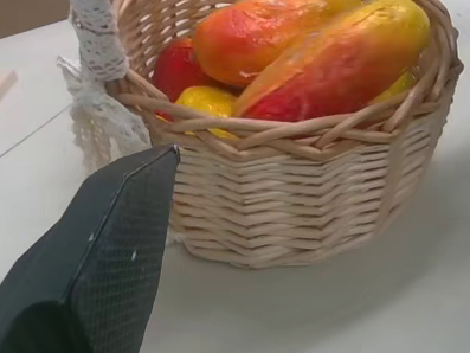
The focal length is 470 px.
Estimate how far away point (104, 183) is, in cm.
7.4
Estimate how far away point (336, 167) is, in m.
0.20
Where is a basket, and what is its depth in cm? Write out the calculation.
Pixel: (300, 193)
Edge pixels: (76, 92), (445, 116)
Apparent size = sqrt((445 - 76)^2 + (116 - 92)^2) = 370 px
Real size: about 16.5 cm
Depth = focal length * real size / apparent size = 470 * 16.5 / 370 = 21.0 cm
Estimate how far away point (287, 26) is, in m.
0.26
